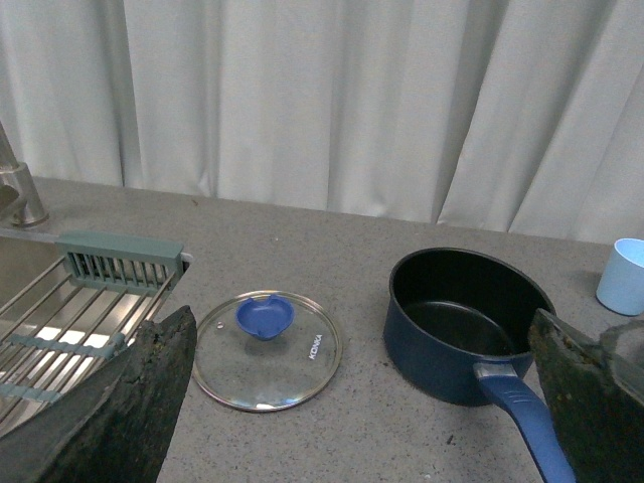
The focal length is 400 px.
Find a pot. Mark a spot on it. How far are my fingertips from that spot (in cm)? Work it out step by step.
Where the fingertips would meet: pixel (362, 320), depth ~ 10.2 cm
Pot: pixel (464, 307), depth ~ 51.4 cm
Ahead = object depth - fingertip depth = 51.4 - 10.2 = 41.2 cm
Right of the fingertips ~ 17.3 cm
Down from the fingertips ~ 5.8 cm
Distance = sqrt(ahead**2 + right**2 + down**2) = sqrt(41.2**2 + 17.3**2 + 5.8**2) = 45.1 cm
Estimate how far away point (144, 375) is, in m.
0.074
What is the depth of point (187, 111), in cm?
65.9
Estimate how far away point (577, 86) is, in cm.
55.2
